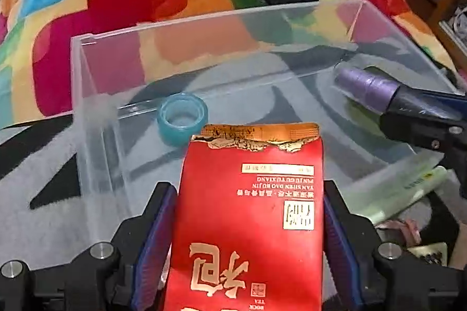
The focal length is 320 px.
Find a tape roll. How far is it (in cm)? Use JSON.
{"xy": [184, 114], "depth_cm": 24.2}
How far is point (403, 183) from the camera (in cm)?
21.2
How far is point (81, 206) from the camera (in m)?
0.187
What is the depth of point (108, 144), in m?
0.220
